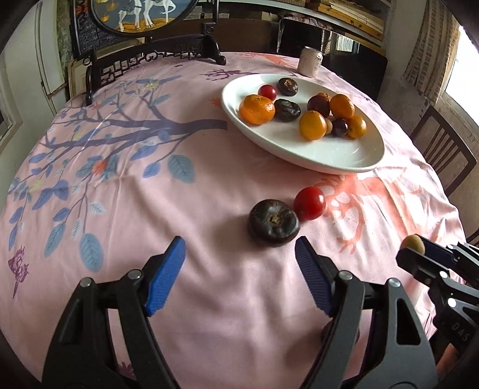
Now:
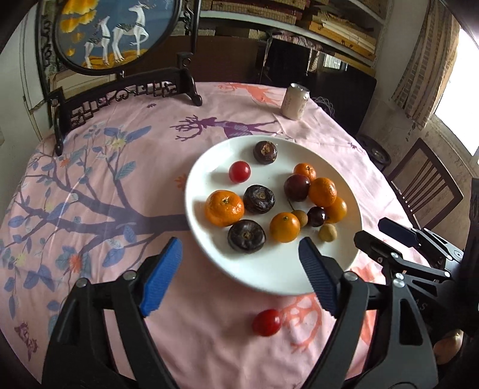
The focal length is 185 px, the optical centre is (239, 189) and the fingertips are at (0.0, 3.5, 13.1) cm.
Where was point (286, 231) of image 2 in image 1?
[315, 128]
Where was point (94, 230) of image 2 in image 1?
[126, 138]
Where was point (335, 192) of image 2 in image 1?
[354, 108]
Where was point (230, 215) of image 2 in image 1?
[263, 109]
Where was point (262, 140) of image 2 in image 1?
[284, 77]
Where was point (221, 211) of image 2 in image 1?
[255, 105]
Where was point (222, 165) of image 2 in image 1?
[251, 91]
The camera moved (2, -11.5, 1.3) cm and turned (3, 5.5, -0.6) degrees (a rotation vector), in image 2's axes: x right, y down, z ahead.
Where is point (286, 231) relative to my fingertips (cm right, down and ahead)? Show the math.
In image 1: (315, 128)
Lens distortion: too large to triangulate
Depth ~ 19.8 cm
Right of the camera ~ 5.3 cm
Down from the camera ~ 4.7 cm
From the fingertips = (right, down, depth) - fingertips = (5.3, 4.7, 19.8) - (0.0, 3.5, 13.1) = (5.3, 1.2, 6.7) cm
Would closing now pinch that exact spot? no
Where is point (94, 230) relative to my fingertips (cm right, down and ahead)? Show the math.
In image 1: (126, 138)
Lens distortion: too large to triangulate
Depth ~ 18.4 cm
Right of the camera ~ -19.2 cm
Down from the camera ~ 5.4 cm
From the fingertips = (right, down, depth) - fingertips = (-19.2, 5.4, 18.4) - (0.0, 3.5, 13.1) = (-19.2, 1.9, 5.3) cm
Would closing now pinch that exact spot? no
